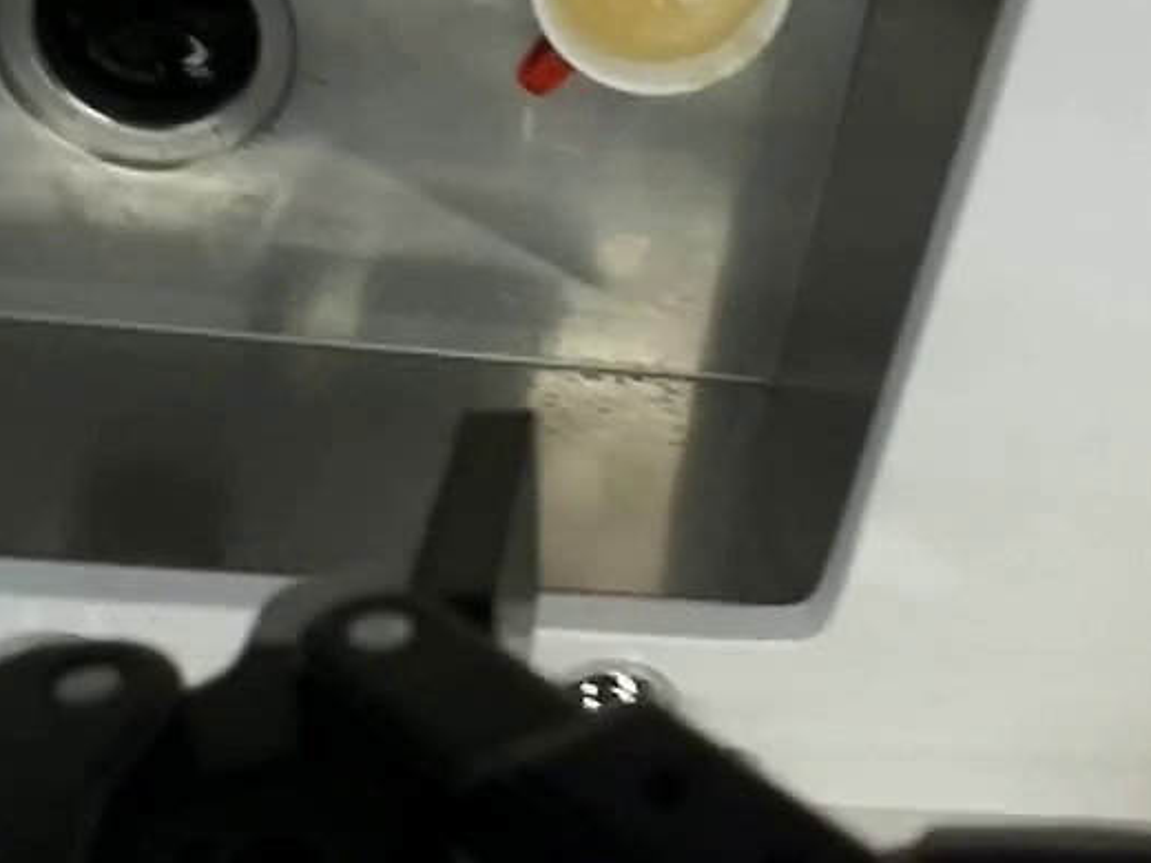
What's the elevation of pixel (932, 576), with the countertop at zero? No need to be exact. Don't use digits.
Zero centimetres
